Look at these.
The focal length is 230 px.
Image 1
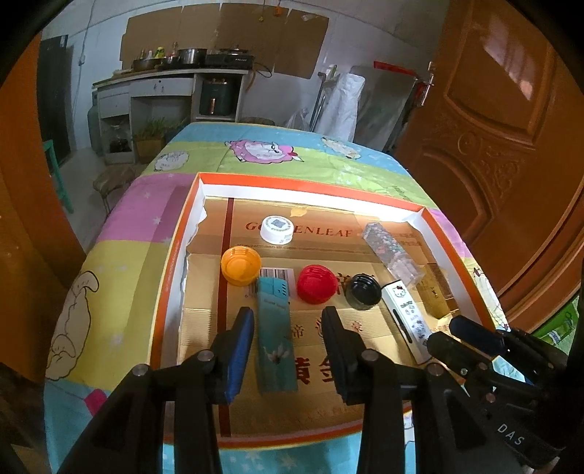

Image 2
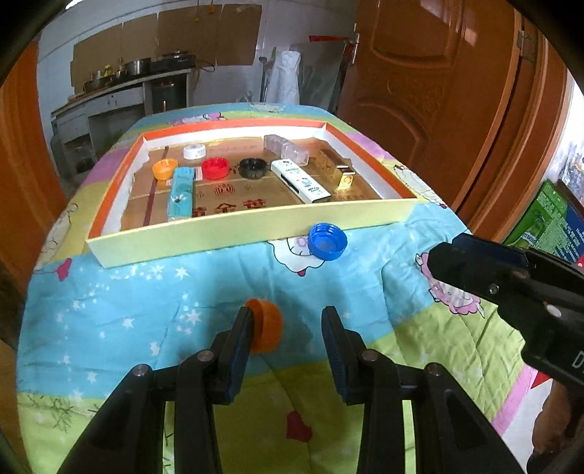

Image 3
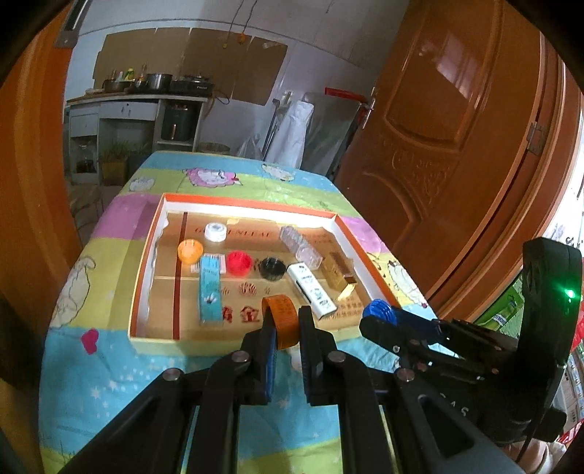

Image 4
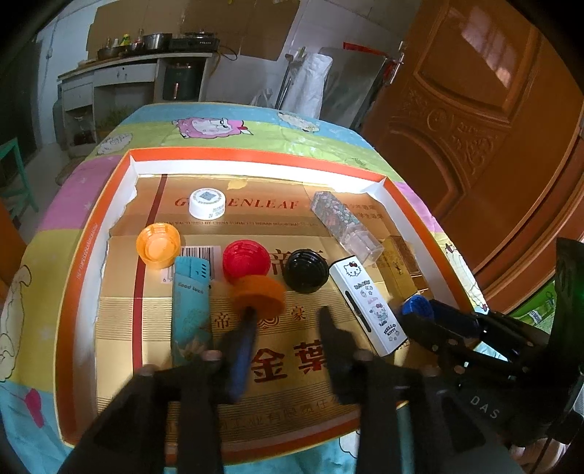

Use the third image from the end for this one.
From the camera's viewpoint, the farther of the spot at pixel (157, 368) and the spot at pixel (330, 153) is the spot at pixel (330, 153).
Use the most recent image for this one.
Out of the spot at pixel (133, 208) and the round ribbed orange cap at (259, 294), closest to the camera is the round ribbed orange cap at (259, 294).
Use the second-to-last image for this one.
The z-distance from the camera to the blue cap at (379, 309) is 0.168 meters.
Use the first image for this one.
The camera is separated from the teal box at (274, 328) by 0.137 meters.
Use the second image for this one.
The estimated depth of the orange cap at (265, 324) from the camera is 0.114 meters.
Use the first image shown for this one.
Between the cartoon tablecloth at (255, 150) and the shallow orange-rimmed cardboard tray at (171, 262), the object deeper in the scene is the cartoon tablecloth.
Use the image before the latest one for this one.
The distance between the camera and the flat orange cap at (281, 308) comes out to 0.113 meters.
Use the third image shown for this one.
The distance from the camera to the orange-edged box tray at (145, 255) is 0.200 meters.
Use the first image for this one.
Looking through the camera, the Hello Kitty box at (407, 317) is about 0.164 meters away.
